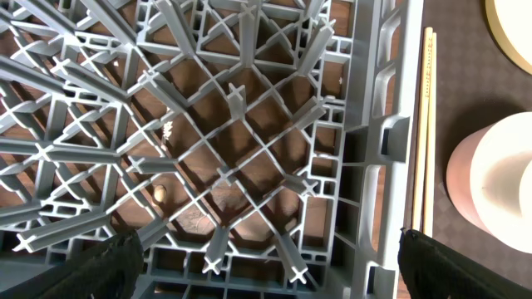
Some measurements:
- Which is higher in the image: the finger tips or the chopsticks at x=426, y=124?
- The chopsticks at x=426, y=124.
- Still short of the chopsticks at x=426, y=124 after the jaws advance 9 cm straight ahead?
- Yep.
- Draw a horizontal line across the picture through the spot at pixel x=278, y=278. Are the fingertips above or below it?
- Above.
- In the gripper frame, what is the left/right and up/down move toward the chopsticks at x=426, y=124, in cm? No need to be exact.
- 16 cm right, 2 cm down.
